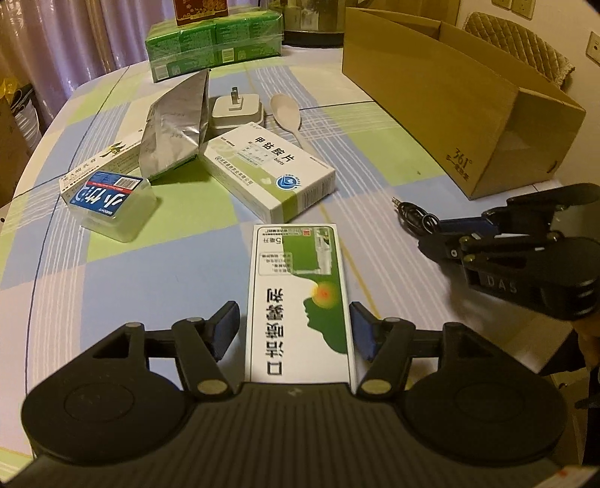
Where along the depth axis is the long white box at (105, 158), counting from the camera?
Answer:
25.2 centimeters.
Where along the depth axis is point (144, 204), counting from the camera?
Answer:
22.5 centimeters.
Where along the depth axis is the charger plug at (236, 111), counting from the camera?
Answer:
29.5 centimeters.
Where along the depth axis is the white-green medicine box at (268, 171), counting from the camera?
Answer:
23.0 centimeters.
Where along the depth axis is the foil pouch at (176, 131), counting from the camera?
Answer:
24.8 centimeters.
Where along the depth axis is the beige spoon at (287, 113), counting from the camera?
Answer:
32.2 centimeters.
